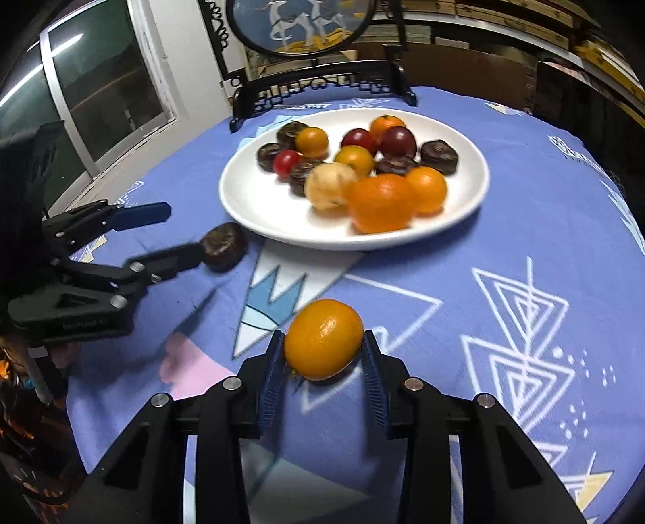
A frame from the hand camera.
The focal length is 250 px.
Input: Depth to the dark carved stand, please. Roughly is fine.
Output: About 39 cm.
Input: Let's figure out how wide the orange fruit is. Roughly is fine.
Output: About 4 cm.
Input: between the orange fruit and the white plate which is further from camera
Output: The white plate.
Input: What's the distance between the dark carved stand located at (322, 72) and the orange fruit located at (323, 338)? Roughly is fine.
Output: About 54 cm.
